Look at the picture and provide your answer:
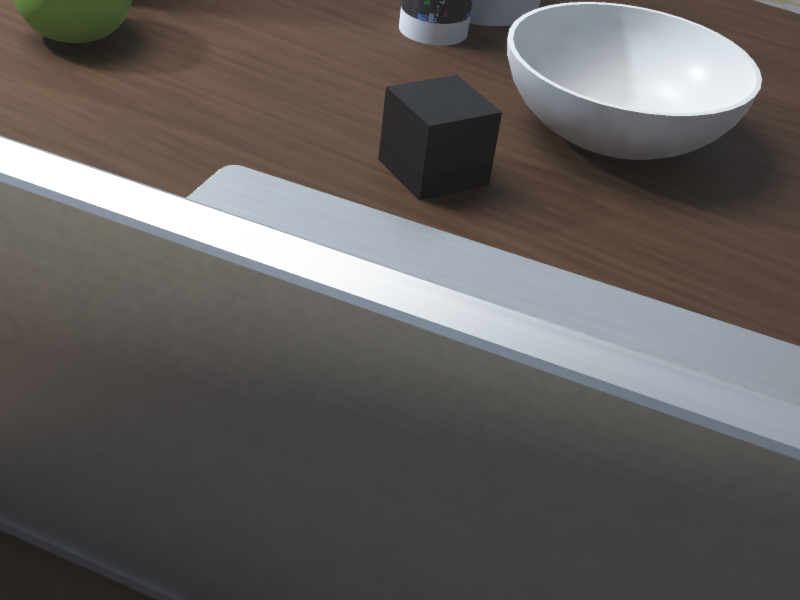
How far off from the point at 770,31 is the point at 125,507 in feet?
2.172

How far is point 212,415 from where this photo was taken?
21.5 cm

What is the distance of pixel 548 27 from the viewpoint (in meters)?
0.675

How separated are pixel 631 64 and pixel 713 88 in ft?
0.182

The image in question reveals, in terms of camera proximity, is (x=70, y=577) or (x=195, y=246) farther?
(x=70, y=577)

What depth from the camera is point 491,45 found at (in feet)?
2.412

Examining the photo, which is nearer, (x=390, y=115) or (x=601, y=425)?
(x=601, y=425)

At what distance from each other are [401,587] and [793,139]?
51.1 cm

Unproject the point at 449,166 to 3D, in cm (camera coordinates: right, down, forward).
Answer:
(2.5, -6.8, 57.1)

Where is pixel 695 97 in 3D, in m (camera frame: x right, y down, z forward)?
(0.177, -0.121, 0.668)

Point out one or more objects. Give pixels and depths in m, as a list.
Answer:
- cube [438, 136]: 0.555 m
- laptop [369, 406]: 0.183 m

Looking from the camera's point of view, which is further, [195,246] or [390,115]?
[390,115]

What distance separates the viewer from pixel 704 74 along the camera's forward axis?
67.0cm

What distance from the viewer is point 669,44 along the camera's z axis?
0.684m

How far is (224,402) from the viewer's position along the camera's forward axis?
207mm

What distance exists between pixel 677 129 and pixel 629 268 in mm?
87

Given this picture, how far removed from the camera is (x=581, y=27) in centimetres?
68.6

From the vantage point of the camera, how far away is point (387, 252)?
51.4cm
